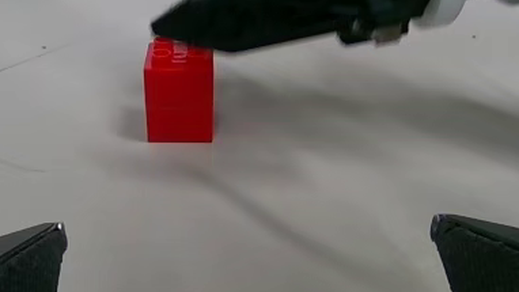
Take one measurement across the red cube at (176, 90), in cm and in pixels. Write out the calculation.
Actual size ~ 3.1 cm
Edges: (144, 90), (213, 90)
Size in the image = 213 - 144 = 69 px
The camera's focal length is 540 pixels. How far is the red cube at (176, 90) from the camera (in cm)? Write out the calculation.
Distance from the camera = focal length * actual size / size in the image = 540 * 3.1 / 69 = 24.3 cm
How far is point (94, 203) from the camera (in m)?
0.227
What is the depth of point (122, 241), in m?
0.207
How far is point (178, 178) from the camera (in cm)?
24.1
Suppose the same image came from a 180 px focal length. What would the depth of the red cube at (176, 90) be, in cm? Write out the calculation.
Distance from the camera = focal length * actual size / size in the image = 180 * 3.1 / 69 = 8.1 cm
